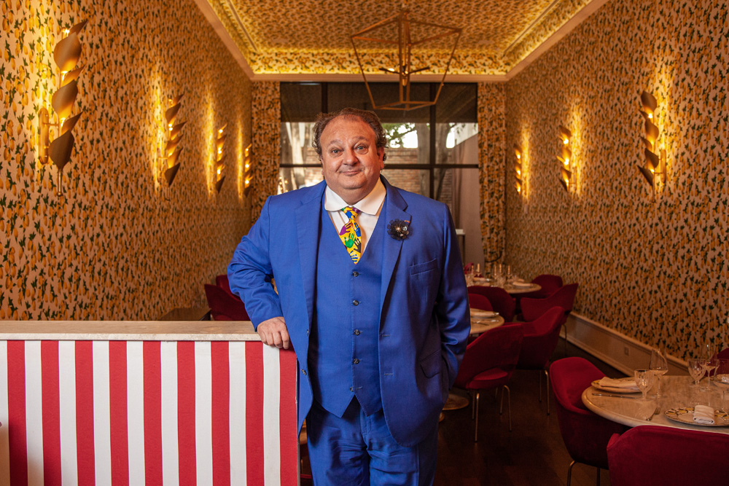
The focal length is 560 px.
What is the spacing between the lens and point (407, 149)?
9688mm

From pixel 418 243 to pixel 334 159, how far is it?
353 millimetres

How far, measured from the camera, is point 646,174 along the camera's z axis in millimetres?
4887

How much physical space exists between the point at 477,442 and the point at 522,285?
3068mm

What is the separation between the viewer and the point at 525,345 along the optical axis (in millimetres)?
4129

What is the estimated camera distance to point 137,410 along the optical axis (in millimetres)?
1742

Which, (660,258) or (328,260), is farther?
(660,258)

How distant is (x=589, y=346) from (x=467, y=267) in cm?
169

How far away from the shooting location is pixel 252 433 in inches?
69.1

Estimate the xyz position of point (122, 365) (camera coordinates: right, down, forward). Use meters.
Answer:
(-0.74, 0.38, 1.73)

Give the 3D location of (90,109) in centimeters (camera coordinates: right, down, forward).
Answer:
(-165, -81, 341)

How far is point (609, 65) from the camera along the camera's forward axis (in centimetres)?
573

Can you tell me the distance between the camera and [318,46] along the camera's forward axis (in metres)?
8.92

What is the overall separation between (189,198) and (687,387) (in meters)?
4.55

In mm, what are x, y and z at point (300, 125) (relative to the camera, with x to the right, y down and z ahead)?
(-1086, -1998, 9609)

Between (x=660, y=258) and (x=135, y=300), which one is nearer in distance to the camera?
(x=135, y=300)

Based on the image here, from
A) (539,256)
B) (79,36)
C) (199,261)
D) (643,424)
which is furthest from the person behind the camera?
(539,256)

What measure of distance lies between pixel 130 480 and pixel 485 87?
8.82 m

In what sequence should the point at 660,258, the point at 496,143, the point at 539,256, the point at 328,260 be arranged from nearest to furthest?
the point at 328,260, the point at 660,258, the point at 539,256, the point at 496,143

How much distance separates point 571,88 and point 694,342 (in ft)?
11.5

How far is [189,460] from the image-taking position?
1.76 metres

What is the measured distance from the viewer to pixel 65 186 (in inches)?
123

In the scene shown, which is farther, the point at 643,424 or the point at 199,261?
the point at 199,261
